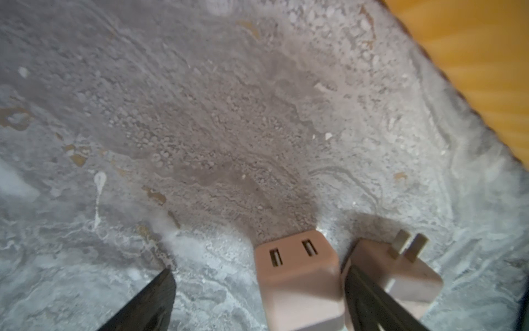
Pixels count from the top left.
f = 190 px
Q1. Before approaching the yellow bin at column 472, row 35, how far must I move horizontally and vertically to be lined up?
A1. 67 mm right and 97 mm up

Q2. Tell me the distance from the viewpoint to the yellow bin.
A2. 58 mm

